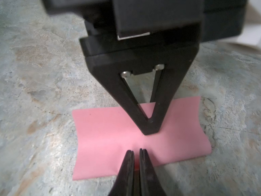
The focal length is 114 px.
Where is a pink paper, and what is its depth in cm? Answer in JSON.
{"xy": [106, 133], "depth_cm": 10.8}
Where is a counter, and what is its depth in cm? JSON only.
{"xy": [22, 81], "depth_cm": 14.6}
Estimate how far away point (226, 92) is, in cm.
14.8
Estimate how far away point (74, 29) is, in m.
0.215
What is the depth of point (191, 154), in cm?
10.2
